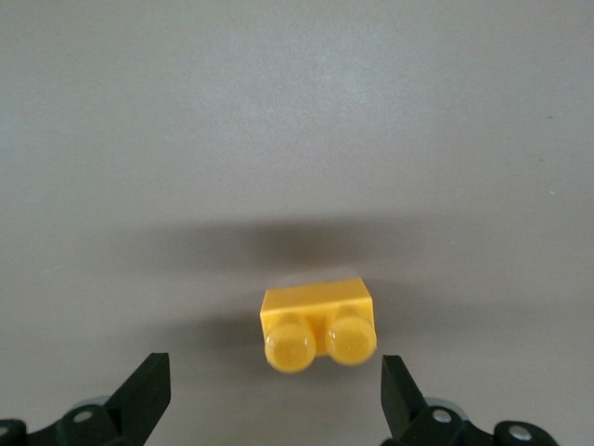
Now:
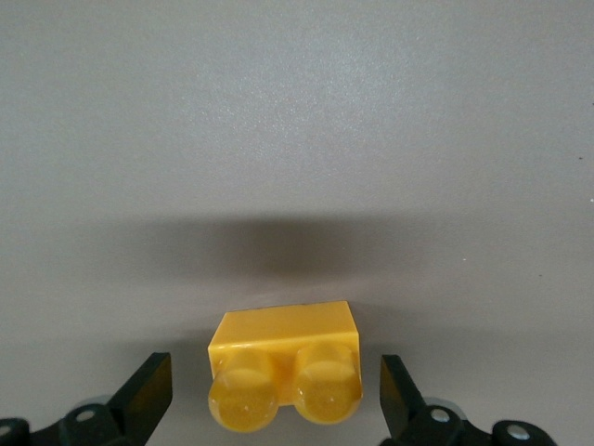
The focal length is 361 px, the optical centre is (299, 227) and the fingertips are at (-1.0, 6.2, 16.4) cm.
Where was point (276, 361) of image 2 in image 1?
[311, 321]
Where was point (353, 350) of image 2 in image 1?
[368, 312]
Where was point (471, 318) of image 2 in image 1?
[462, 289]
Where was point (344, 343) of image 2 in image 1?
[362, 307]
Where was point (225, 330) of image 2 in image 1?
[269, 300]
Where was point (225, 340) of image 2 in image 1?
[272, 307]
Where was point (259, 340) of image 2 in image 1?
[297, 306]
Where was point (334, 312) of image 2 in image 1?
[352, 286]
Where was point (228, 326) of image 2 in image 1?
[272, 298]
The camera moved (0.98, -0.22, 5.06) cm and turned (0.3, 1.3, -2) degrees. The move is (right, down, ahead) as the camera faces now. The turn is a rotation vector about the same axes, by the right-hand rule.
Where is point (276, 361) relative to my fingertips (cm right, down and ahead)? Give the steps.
Same point in image 1: (311, 321)
Lens distortion: small
Without the rotation = (311, 321) rotated by (-0.3, -1.3, 2) degrees = (299, 323)
Disparity in y = 323 − 361 = -38 px
Pixels from centre = 323 − 227 = 96 px
Depth = (focal length × move down − pixels from centre × move ahead) ÷ disparity = (361 × (-0.22) − 96 × 5.06) ÷ (-38) = (-79.42 − 485.76) ÷ (-38) = -565.18 ÷ (-38) = 14.9 cm
Right of the camera = (x − centre x) × depth ÷ focal length = (276 − 299) × 14.9 ÷ 361 = -0.9 cm
Down from the camera = (y − centre y) × depth ÷ focal length = (361 − 227) × 14.9 ÷ 361 = 5.5 cm
From the fingertips = (right, down, depth) − fingertips = (-0.9, 5.5, 14.9) − (-1.0, 6.2, 16.4) = (0.1, -0.7, -1.5) cm
Would closing now pinch that exact spot? yes
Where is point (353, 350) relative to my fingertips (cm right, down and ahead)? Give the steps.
Same point in image 1: (368, 312)
Lens distortion: small
Without the rotation = (368, 312) rotated by (-0.3, -1.3, 2) degrees = (357, 316)
Disparity in y = 316 − 350 = -34 px
Pixels from centre = 316 − 227 = 89 px
Depth = (focal length × move down − pixels from centre × move ahead) ÷ disparity = (361 × (-0.22) − 89 × 5.06) ÷ (-34) = (-79.42 − 450.34) ÷ (-34) = -529.76 ÷ (-34) = 15.6 cm
Right of the camera = (x − centre x) × depth ÷ focal length = (353 − 299) × 15.6 ÷ 361 = 2.3 cm
Down from the camera = (y − centre y) × depth ÷ focal length = (350 − 227) × 15.6 ÷ 361 = 5.3 cm
From the fingertips = (right, down, depth) − fingertips = (2.3, 5.3, 15.6) − (-1.0, 6.2, 16.4) = (3.3, -0.9, -0.8) cm
Would closing now pinch that exact spot? maybe
